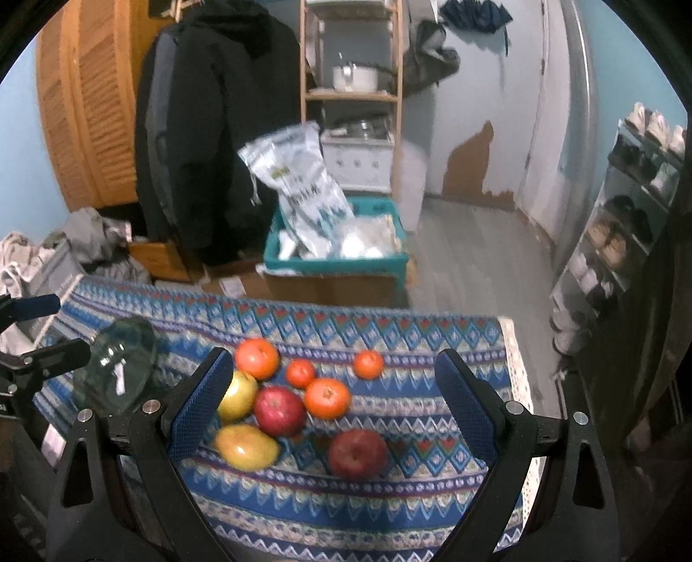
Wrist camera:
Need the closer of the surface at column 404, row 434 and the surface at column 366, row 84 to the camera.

the surface at column 404, row 434

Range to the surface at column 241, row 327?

about 17.8 in

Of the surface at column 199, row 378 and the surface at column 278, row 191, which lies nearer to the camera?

the surface at column 199, row 378

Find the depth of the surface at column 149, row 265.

about 38.8 in

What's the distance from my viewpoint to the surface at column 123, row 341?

about 16.2 in

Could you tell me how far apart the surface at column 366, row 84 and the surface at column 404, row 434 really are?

about 34.5 in

